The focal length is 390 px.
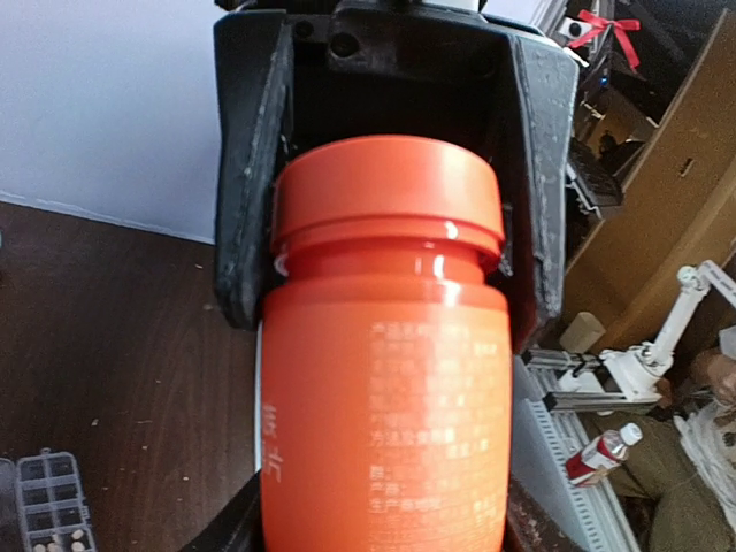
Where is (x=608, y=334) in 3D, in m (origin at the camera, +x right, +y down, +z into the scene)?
(1.583, 0.314, 2.328)

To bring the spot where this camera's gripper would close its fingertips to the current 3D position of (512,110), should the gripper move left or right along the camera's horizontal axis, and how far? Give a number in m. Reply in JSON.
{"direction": "right", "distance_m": 0.033}

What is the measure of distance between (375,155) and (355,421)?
1.68 inches

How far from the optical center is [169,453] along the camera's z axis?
34.2cm

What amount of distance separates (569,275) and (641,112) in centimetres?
219.3

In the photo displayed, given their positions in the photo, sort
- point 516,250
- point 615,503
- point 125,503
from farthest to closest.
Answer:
point 615,503 → point 125,503 → point 516,250

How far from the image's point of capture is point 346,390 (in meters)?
0.06

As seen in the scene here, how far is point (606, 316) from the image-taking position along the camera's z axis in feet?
7.78

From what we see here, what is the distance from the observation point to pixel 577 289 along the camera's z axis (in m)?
2.67

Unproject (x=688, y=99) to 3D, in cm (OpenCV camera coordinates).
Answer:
(212.4, -129.3, 184.8)

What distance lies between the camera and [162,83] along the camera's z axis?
491 millimetres

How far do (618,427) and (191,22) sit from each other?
1091 mm

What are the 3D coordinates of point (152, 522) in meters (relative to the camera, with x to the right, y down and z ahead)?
(-0.215, 0.223, 0.279)

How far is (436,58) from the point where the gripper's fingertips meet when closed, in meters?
0.12

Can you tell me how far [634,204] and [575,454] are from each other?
8.038ft

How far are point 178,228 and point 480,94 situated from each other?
69.3cm

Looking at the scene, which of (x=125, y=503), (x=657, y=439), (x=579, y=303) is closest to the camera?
(x=125, y=503)

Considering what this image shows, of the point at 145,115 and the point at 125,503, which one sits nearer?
the point at 125,503

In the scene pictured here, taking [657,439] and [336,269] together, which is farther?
[657,439]

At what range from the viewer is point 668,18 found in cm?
239.7

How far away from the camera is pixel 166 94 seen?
504mm

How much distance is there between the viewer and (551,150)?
7.8 centimetres

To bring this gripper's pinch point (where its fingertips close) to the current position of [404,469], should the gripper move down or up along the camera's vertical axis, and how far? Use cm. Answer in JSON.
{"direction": "up", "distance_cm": 2.6}

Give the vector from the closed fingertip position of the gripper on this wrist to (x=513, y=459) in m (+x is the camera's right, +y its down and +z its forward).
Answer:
(0.201, 0.203, 0.425)

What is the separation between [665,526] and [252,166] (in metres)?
1.00

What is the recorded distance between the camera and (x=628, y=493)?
0.71 m

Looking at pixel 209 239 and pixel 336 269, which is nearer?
pixel 336 269
